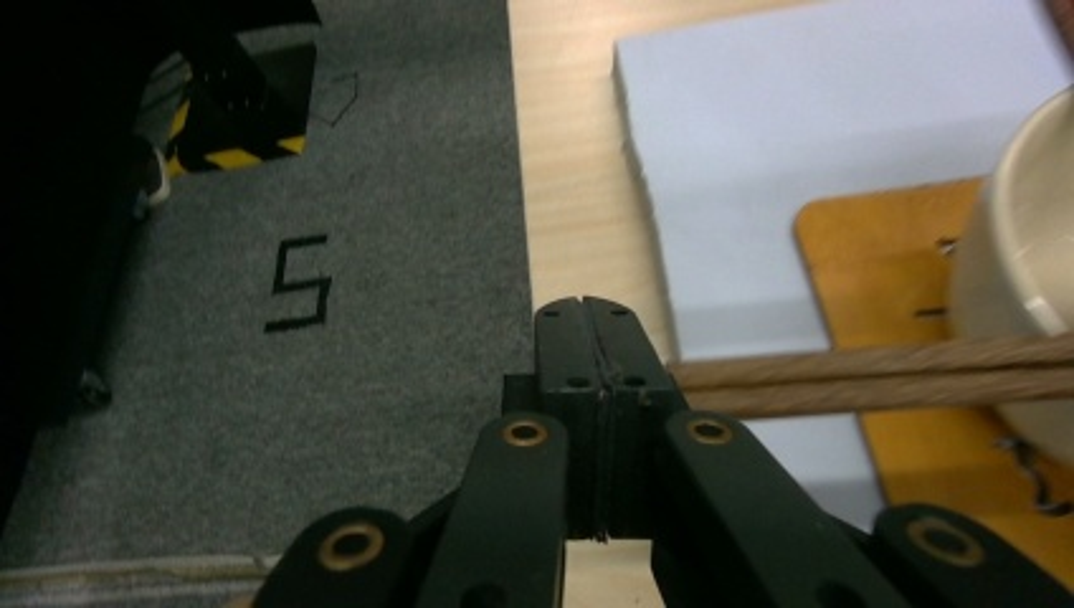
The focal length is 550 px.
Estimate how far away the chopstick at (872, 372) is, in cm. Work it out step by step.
Real size ~ 1.2 cm
Endpoints: (871, 348), (874, 408)
Apparent size = sqrt((874 - 871)**2 + (408 - 348)**2) = 60 px
Distance = focal length * real size / apparent size = 550 * 1.2 / 60 = 11.0 cm
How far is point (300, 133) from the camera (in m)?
1.206
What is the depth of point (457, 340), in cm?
93.9
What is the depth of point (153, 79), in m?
1.376
